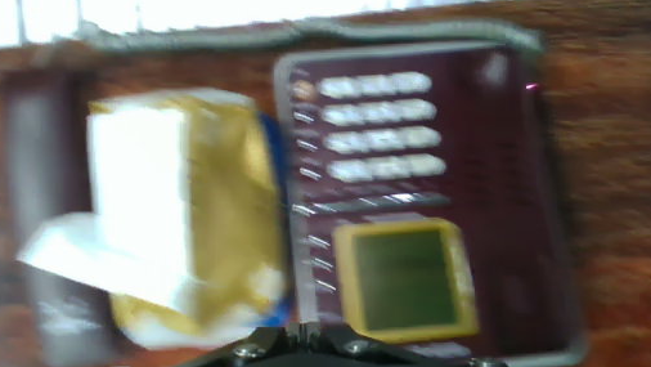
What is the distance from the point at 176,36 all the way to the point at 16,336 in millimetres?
227

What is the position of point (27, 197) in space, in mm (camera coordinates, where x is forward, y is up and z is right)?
(359, -9, -185)

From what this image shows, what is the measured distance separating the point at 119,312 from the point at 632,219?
0.35 metres

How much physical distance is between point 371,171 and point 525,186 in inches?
3.83

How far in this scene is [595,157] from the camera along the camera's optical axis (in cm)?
41.6

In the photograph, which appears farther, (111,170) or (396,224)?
(396,224)

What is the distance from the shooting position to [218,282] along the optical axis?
0.32 metres

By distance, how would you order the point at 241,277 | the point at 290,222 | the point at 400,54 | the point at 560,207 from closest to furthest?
the point at 241,277 < the point at 290,222 < the point at 400,54 < the point at 560,207

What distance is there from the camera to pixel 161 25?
397mm

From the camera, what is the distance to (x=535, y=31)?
41.4 cm

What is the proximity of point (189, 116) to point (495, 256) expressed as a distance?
0.20m

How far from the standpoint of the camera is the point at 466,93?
376 millimetres

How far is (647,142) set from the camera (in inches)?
16.50

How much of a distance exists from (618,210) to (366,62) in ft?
0.69

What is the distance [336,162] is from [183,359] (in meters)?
0.17

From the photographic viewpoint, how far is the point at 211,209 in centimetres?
31.4

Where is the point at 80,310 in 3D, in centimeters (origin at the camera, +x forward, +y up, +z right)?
(35.2, -7.7, -14.9)

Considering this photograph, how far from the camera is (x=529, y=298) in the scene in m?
0.35

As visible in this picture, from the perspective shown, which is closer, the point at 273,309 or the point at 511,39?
the point at 273,309

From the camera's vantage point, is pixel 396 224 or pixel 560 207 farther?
pixel 560 207

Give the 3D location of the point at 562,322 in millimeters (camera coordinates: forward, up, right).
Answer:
(350, -82, 140)

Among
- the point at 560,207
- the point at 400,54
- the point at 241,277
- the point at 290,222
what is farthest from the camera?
the point at 560,207

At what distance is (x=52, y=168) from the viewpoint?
36.1cm
